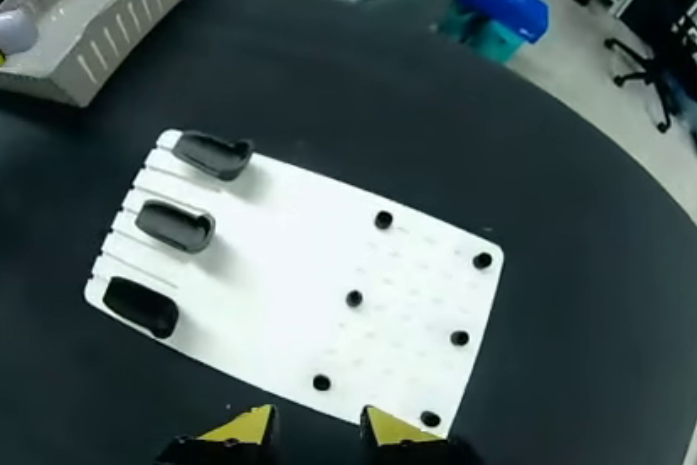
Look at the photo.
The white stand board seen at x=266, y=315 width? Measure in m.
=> I'd estimate 0.158 m.
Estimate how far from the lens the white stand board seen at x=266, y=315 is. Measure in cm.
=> 24.0 cm.
